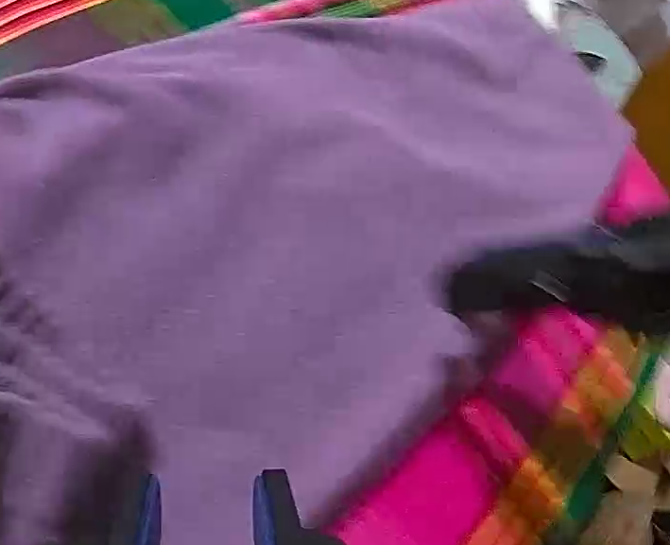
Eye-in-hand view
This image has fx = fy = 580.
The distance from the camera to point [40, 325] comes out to 14.4 centimetres.
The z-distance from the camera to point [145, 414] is 15.0 centimetres.
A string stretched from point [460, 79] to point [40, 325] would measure 22.6 centimetres.
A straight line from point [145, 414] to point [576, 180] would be 24.8 centimetres long.
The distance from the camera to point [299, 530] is 9.4 centimetres.
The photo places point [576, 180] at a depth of 29.0 centimetres.
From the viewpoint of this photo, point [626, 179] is 33.0 centimetres away.
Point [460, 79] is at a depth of 27.6 centimetres.
